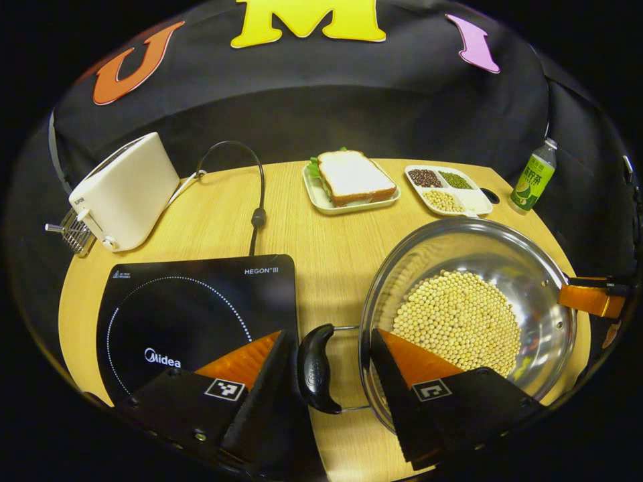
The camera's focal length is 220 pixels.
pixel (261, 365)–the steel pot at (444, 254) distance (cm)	23
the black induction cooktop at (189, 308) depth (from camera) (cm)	17
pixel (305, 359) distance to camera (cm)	12
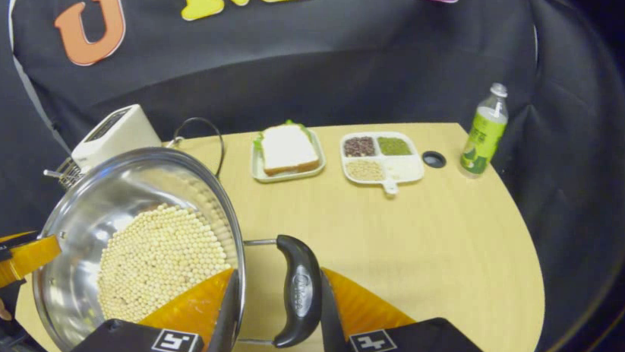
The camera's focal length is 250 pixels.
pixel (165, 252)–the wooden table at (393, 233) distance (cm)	33
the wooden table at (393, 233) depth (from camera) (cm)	37
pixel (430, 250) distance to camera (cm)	34
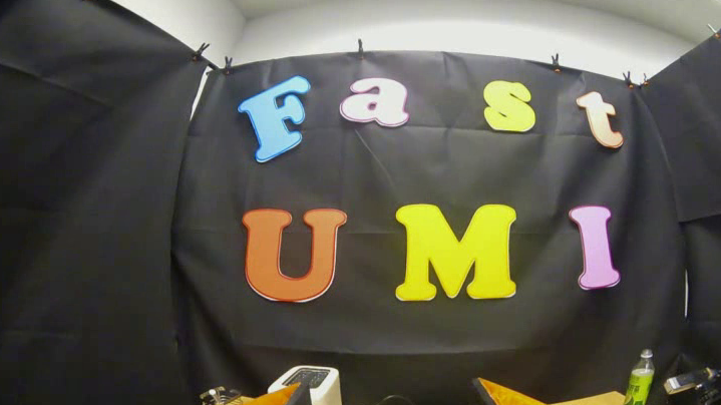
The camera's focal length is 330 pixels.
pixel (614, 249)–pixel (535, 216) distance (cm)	33
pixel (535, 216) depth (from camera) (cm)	90
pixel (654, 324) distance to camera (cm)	70
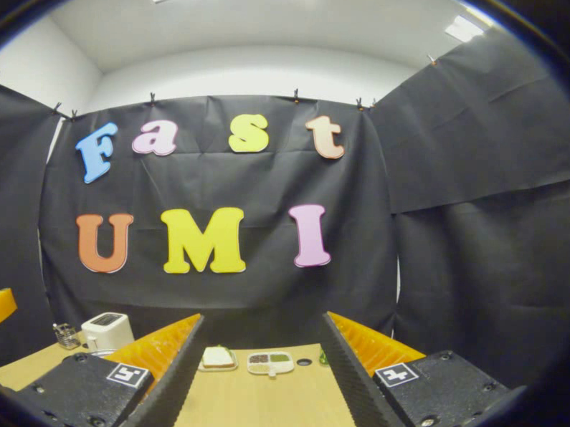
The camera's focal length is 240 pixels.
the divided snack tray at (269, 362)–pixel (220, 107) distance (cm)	135
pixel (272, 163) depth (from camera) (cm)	110
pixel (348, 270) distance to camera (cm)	107
